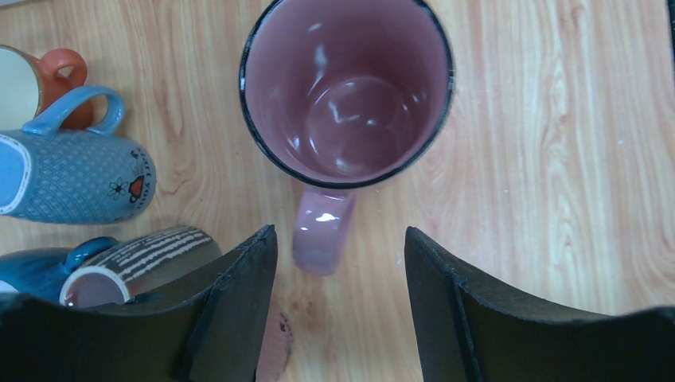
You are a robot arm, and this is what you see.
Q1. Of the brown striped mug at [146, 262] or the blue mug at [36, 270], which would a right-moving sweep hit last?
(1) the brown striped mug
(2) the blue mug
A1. (1)

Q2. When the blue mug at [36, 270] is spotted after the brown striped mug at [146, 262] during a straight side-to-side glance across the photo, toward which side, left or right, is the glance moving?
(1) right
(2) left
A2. (2)

